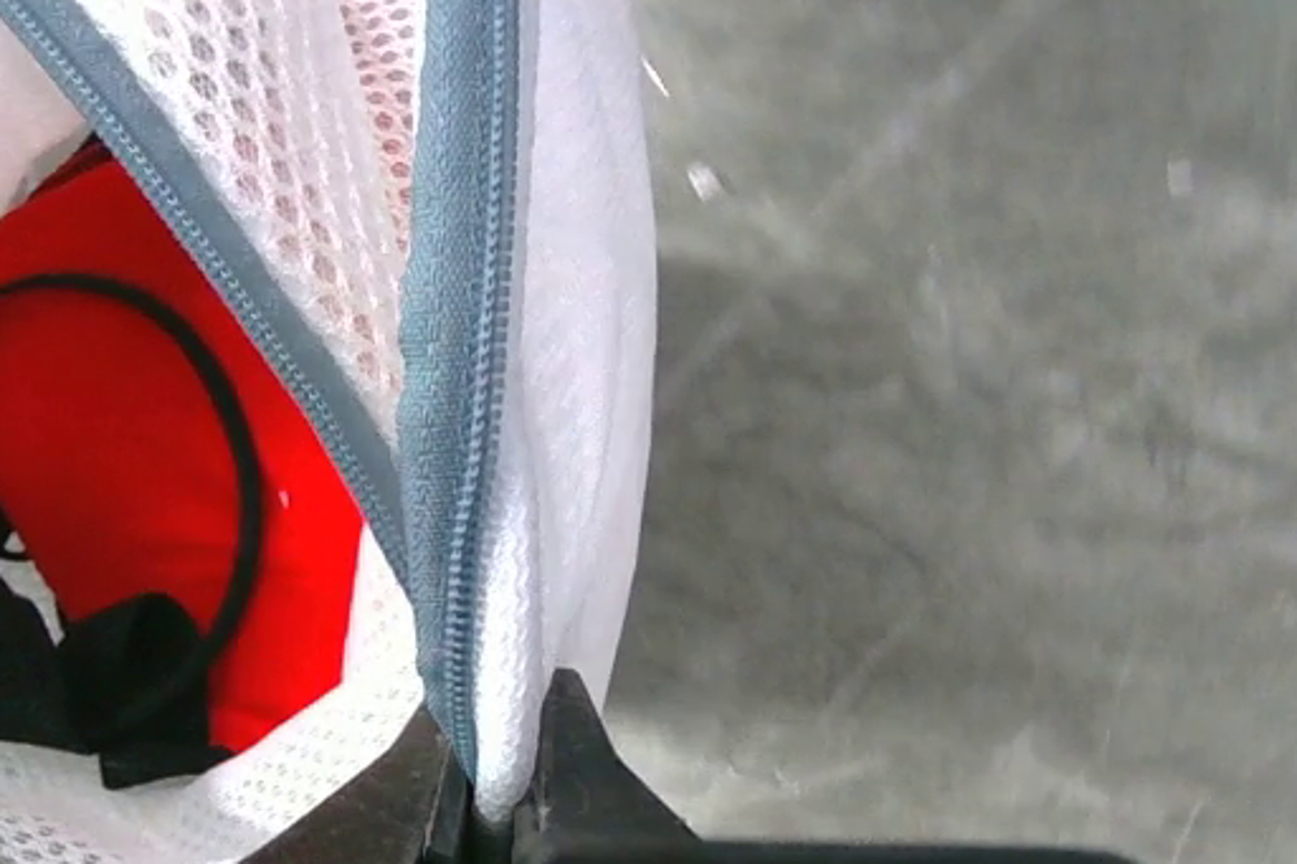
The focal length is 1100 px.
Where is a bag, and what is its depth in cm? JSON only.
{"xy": [434, 153], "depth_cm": 10.1}
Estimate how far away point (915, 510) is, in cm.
23.6
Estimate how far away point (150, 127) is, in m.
0.121
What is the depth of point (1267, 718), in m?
0.210
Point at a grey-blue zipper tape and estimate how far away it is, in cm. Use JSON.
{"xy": [464, 241], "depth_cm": 10.1}
